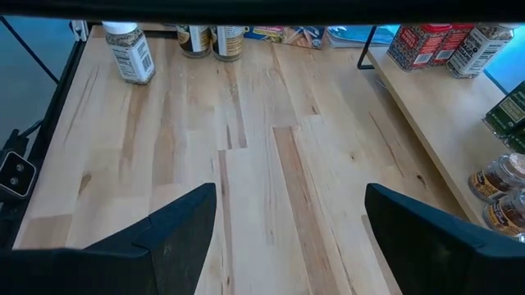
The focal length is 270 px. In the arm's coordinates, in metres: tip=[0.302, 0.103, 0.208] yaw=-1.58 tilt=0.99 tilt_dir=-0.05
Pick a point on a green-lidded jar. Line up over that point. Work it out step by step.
Green-lidded jar: at (504, 119)
Spot straight below the gripper: (263, 285)
Error right in the picture ≈ 0.340 m
Error up in the picture ≈ 0.209 m
Picture right, in the arm's axes = (cos(yaw), sin(yaw)) = (cos(-1.58), sin(-1.58)) = (-0.009, -1.000)
Picture up, in the arm's axes = (-sin(yaw), cos(yaw)) = (1.000, -0.009)
Move = error right × picture right + error up × picture up = 0.340 × (-0.009, -1.000) + 0.209 × (1.000, -0.009) = (0.206, -0.342) m
Target = tip + move = (0.302, 0.103) + (0.206, -0.342) = (0.508, -0.239) m
Length of the move = √(0.206² + (-0.342)²) = 0.399 m
Lined up before the move (within 0.02 m)? 0.399 ≥ 0.02, so no
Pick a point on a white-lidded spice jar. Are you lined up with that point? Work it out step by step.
White-lidded spice jar: at (126, 41)
Spot straight below the gripper: (263, 285)
Error right in the picture ≈ -0.209 m
Error up in the picture ≈ 0.306 m
Picture right, in the arm's axes = (cos(yaw), sin(yaw)) = (cos(-1.58), sin(-1.58)) = (-0.009, -1.000)
Picture up, in the arm's axes = (-sin(yaw), cos(yaw)) = (1.000, -0.009)
Move = error right × picture right + error up × picture up = -0.209 × (-0.009, -1.000) + 0.306 × (1.000, -0.009) = (0.308, 0.206) m
Target = tip + move = (0.302, 0.103) + (0.308, 0.206) = (0.610, 0.309) m
Length of the move = √(0.308² + 0.206²) = 0.371 m
Lined up (within 0.02 m)? 0.371 ≥ 0.02, so no
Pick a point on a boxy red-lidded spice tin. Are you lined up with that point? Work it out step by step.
Boxy red-lidded spice tin: at (418, 39)
Spot straight below the gripper: (263, 285)
Error right in the picture ≈ 0.242 m
Error up in the picture ≈ 0.344 m
Picture right, in the arm's axes = (cos(yaw), sin(yaw)) = (cos(-1.58), sin(-1.58)) = (-0.009, -1.000)
Picture up, in the arm's axes = (-sin(yaw), cos(yaw)) = (1.000, -0.009)
Move = error right × picture right + error up × picture up = 0.242 × (-0.009, -1.000) + 0.344 × (1.000, -0.009) = (0.342, -0.245) m
Target = tip + move = (0.302, 0.103) + (0.342, -0.245) = (0.644, -0.142) m
Length of the move = √(0.342² + (-0.245)²) = 0.421 m
Lined up (within 0.02 m)? 0.421 ≥ 0.02, so no
